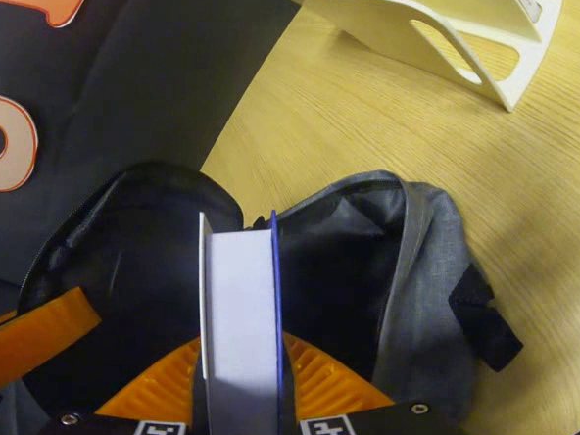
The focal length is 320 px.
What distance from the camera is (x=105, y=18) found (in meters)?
0.360

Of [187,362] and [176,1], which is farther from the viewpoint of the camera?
[176,1]

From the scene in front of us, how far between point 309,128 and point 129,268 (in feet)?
1.062

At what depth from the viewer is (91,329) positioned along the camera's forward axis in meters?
0.156

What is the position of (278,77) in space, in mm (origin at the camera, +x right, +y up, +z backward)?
(-11, 290, -523)

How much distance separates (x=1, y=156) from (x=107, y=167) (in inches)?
9.91

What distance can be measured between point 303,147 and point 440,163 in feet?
0.703

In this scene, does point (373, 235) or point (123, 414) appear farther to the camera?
point (373, 235)

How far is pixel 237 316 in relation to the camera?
0.127 metres

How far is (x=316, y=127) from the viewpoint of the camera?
1.320 feet

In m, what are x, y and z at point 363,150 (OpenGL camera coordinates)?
(0.082, 0.081, -0.327)

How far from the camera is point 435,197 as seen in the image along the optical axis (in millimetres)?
226

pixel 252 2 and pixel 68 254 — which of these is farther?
pixel 252 2

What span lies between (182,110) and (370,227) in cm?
51.4

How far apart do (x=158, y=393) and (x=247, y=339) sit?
0.152 feet

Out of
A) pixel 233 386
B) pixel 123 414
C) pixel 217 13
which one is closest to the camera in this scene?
pixel 123 414

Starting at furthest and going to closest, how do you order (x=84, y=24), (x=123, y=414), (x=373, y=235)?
(x=84, y=24), (x=373, y=235), (x=123, y=414)

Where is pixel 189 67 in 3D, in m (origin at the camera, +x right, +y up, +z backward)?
(-0.183, 0.334, -0.520)

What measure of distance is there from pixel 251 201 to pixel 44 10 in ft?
1.768

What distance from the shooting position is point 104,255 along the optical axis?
168mm

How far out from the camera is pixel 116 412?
0.068 meters

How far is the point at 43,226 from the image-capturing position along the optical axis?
1.990 ft

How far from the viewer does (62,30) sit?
33.3 centimetres
